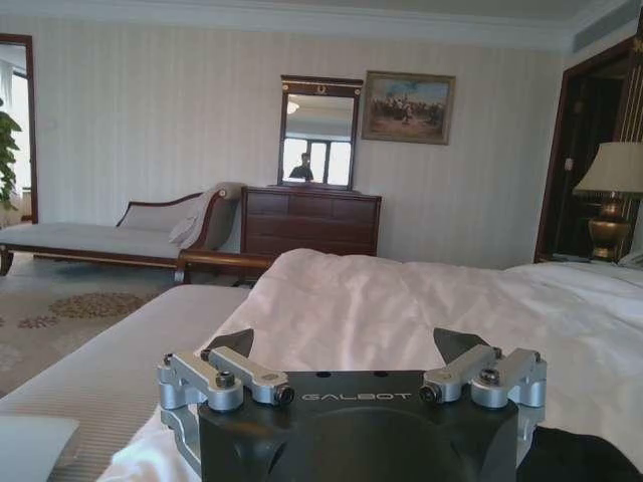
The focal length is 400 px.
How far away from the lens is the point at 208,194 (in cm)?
309.0

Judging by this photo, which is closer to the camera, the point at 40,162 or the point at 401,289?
the point at 401,289

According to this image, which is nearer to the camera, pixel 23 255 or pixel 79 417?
pixel 79 417

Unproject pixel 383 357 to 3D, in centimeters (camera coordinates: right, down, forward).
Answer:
(11.5, 21.3, 75.6)

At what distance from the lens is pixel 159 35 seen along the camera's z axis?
3575 millimetres

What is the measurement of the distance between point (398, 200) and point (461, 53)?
1.415 m

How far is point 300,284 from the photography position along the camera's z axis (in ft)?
4.171

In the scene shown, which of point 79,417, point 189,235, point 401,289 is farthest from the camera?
point 189,235

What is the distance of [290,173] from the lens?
3687 millimetres

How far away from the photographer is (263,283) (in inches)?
46.31

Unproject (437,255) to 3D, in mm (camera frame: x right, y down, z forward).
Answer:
(1101, 87, 3808)

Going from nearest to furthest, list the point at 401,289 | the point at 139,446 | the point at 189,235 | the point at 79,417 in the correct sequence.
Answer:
the point at 139,446 → the point at 79,417 → the point at 401,289 → the point at 189,235

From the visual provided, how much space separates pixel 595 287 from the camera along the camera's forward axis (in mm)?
1331

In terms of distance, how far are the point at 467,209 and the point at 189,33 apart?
302.4cm

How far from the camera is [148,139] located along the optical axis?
3.715 m

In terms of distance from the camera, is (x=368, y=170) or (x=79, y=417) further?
(x=368, y=170)

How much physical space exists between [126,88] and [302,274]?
10.655 ft

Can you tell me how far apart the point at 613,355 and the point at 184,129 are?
367.8cm

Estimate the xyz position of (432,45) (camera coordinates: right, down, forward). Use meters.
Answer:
(0.981, -1.798, 3.525)

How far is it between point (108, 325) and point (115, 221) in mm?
1779

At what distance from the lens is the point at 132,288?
3.114 meters

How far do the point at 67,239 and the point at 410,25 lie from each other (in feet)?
11.183

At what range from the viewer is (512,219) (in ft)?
12.251
